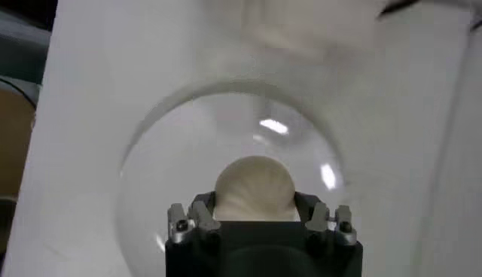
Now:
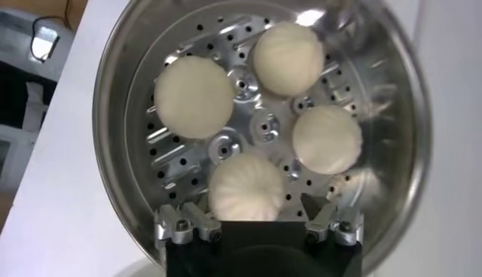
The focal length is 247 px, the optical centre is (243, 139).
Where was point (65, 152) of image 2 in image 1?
out of view
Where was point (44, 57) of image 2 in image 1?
out of view
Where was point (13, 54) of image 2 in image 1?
out of view
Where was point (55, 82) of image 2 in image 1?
out of view
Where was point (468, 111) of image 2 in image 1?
out of view
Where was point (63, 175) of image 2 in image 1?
out of view
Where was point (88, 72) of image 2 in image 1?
out of view
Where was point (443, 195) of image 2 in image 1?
out of view
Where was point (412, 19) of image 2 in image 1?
out of view
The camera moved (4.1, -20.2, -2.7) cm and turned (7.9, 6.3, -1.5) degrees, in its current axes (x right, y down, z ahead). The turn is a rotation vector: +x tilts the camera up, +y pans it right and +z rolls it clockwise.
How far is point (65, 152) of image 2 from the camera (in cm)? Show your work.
In image 1: out of view, so can't triangulate
Depth ≈ 35.0 cm
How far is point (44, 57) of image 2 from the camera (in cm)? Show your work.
In image 1: out of view, so can't triangulate
Depth ≈ 82.9 cm
